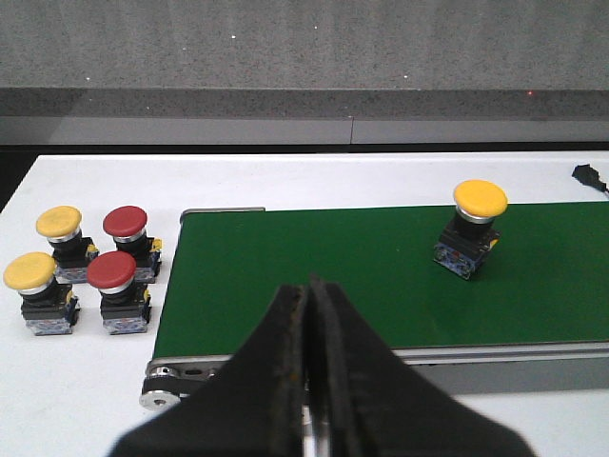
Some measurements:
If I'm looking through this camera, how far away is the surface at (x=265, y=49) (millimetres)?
644 millimetres
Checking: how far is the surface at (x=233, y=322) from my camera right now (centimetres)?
35.0 centimetres
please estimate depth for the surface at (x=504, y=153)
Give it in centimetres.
62.8 centimetres
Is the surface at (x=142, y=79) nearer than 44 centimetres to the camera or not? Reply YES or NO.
NO
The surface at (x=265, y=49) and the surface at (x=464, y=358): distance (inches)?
18.8 inches
